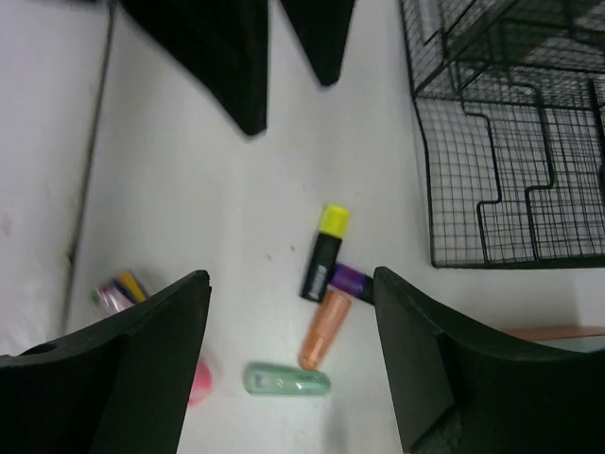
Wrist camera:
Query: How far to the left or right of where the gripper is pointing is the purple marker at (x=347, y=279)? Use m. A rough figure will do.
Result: It comes to 0.05m to the right.
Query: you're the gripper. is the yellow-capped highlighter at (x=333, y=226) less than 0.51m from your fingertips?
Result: Yes
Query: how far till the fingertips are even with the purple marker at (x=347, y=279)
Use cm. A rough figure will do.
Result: About 13cm, forward only.
